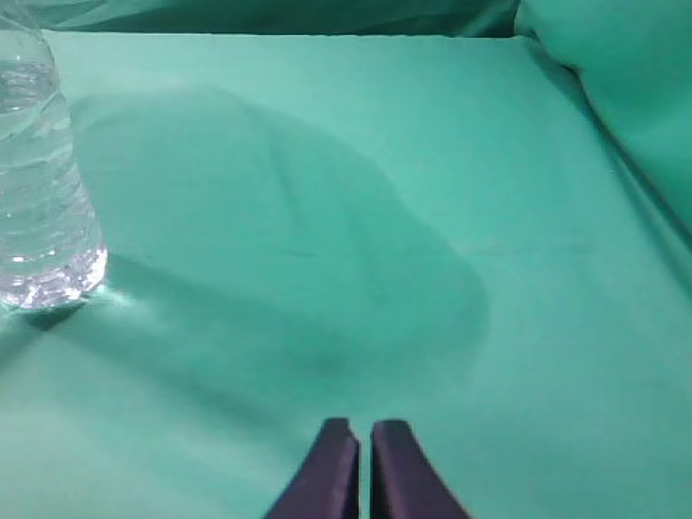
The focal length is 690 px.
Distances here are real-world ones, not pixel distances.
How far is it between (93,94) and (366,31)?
0.28 metres

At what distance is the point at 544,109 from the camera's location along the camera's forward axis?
0.52 metres

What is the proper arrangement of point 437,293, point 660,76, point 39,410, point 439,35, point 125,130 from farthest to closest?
point 439,35, point 125,130, point 660,76, point 437,293, point 39,410

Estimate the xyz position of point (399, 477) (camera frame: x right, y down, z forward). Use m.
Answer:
(0.007, 0.030, 0.093)

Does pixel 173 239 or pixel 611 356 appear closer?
pixel 611 356

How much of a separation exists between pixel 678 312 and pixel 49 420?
294mm

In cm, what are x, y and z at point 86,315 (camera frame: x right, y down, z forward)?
(-12.8, 2.8, 34.3)

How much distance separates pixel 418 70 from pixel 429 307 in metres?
0.30

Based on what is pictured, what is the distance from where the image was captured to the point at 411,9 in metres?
0.68

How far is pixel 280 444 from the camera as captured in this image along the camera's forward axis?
0.920 ft

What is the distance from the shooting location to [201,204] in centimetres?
42.0

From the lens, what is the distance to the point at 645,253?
0.38m

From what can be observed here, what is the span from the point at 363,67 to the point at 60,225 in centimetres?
33.6

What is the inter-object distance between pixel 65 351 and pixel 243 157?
19.0 centimetres

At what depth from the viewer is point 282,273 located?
36.7cm

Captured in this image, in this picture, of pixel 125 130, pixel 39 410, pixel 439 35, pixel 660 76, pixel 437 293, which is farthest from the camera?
pixel 439 35

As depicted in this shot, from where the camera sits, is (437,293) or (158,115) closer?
(437,293)

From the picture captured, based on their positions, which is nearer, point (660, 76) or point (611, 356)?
point (611, 356)

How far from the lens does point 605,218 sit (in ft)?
1.32

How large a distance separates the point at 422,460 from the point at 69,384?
0.25 m

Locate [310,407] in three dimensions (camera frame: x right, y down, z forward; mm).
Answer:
(-15, 64, 295)

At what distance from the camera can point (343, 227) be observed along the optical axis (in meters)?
0.40

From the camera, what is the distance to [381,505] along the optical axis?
0.09m
